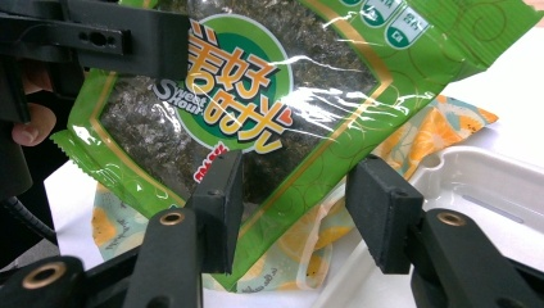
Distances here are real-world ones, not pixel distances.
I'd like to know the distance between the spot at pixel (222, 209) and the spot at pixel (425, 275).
The distance is about 5.0 centimeters.
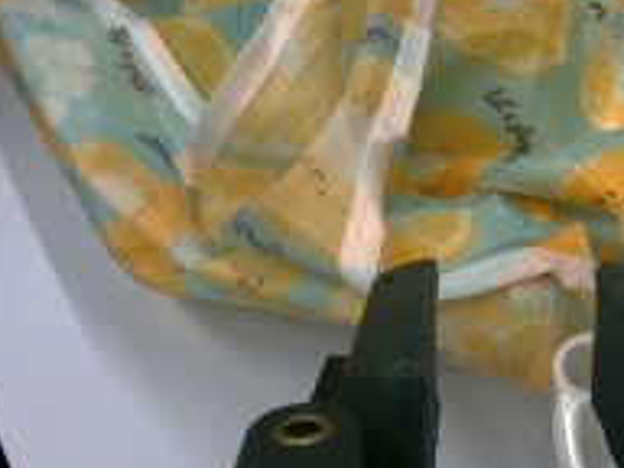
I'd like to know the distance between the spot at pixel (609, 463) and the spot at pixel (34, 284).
The distance is about 17.8 centimeters.
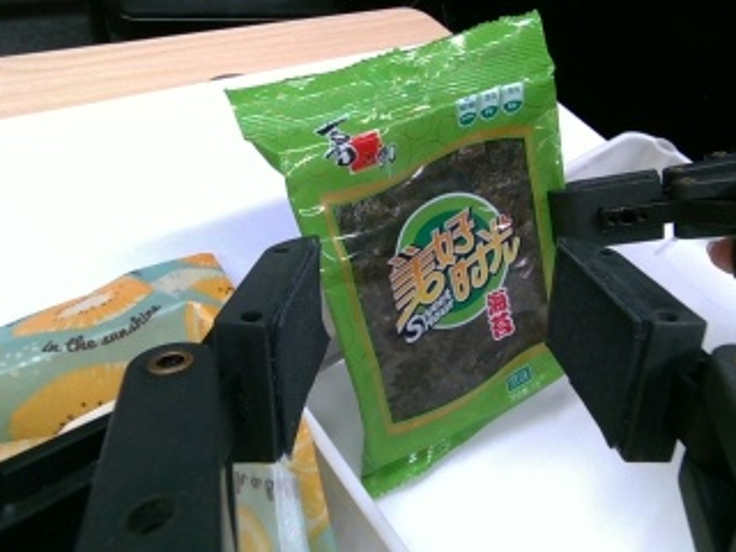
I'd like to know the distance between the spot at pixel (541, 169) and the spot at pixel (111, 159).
The distance is about 22.9 centimeters.
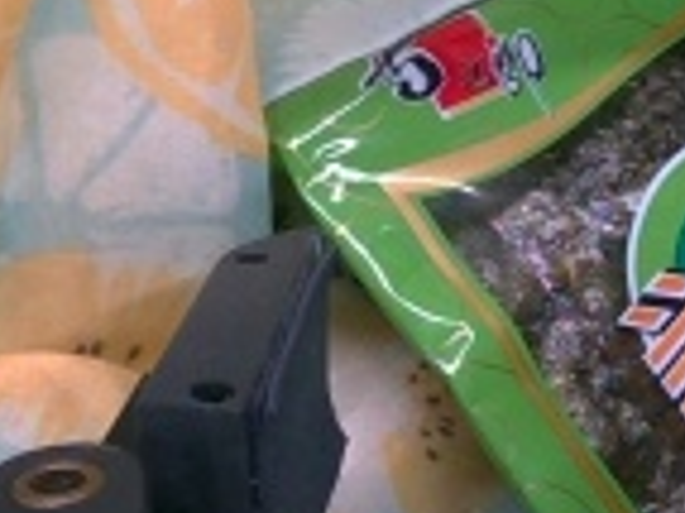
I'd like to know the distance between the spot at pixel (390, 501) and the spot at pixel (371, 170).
The distance is about 4.0 centimeters.
